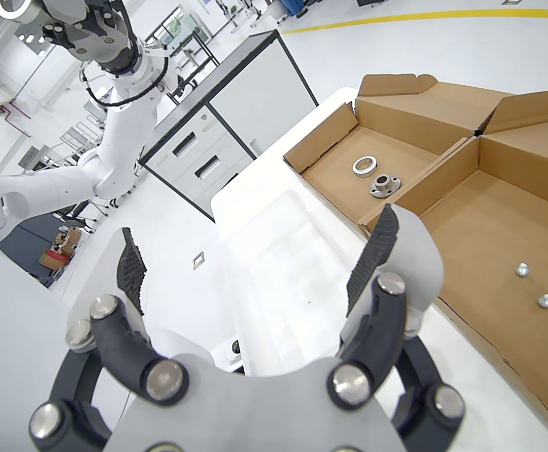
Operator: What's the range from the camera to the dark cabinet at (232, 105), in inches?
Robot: 37.0 inches
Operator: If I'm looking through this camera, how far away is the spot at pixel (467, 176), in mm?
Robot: 401 millimeters
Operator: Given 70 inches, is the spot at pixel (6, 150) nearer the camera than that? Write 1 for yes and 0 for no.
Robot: 0
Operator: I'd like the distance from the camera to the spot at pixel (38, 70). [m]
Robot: 4.115 meters
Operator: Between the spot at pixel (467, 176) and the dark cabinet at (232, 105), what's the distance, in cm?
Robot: 82.6 centimeters
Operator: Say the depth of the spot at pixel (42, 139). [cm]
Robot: 471.2 centimeters
